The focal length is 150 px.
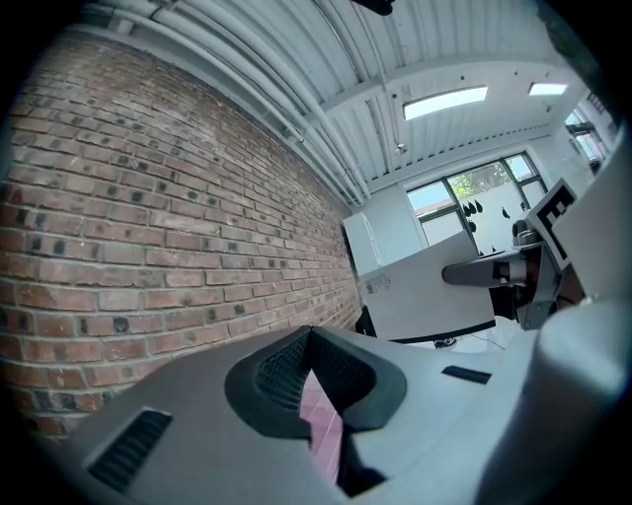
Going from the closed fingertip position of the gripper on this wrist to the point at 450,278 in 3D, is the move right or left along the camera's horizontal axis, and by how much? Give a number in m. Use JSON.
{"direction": "right", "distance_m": 0.172}

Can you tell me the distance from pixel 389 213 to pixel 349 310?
2.057 m

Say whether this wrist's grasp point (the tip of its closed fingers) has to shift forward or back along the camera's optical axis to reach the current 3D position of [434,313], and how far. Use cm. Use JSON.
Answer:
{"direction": "forward", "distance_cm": 6.4}

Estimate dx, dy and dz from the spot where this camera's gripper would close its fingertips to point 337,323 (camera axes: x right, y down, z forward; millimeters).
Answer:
(166, 478, 949)

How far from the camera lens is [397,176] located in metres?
2.448

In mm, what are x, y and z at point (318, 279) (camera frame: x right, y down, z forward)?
(29, 184, 1009)

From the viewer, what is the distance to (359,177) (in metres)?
1.928

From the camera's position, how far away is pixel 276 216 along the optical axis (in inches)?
32.21

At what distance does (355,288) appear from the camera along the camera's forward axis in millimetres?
1659

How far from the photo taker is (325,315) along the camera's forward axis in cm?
95.4

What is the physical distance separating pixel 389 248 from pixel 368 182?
134.1 centimetres

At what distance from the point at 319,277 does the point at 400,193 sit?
8.269 ft

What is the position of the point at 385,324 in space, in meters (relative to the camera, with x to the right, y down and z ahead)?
(0.123, 0.124, 0.228)

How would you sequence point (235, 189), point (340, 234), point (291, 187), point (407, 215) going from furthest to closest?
point (407, 215) > point (340, 234) > point (291, 187) > point (235, 189)

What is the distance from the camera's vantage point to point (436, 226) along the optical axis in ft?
7.904

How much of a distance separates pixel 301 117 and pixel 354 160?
1.341 metres

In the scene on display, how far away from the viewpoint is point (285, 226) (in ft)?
2.837

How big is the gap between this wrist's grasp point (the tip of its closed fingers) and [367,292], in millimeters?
168

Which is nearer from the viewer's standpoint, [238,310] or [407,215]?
[238,310]

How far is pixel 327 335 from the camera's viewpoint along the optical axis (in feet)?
0.292

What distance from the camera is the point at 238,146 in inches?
26.67

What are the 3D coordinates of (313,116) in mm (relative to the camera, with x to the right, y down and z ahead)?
(-6, -1196, 1041)

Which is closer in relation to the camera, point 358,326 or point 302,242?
point 302,242

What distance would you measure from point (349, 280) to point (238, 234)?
1.261m

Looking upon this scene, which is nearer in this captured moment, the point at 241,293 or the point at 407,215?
the point at 241,293

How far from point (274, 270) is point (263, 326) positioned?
25.6 centimetres

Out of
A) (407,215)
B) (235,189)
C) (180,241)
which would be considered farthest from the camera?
(407,215)
